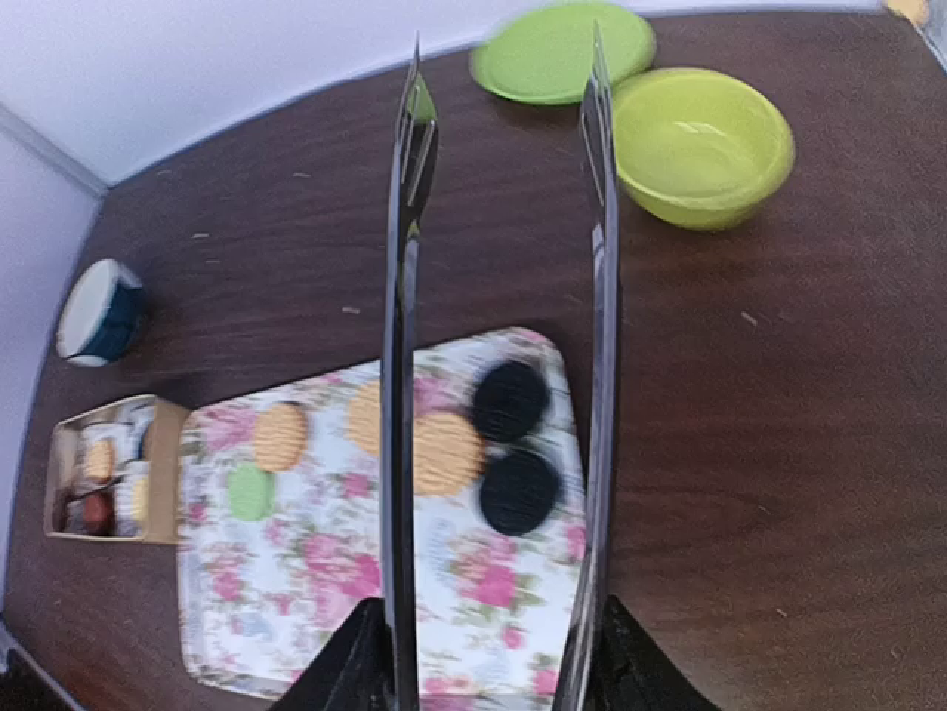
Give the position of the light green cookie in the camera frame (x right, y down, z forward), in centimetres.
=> (-16.5, 9.8, 32.8)
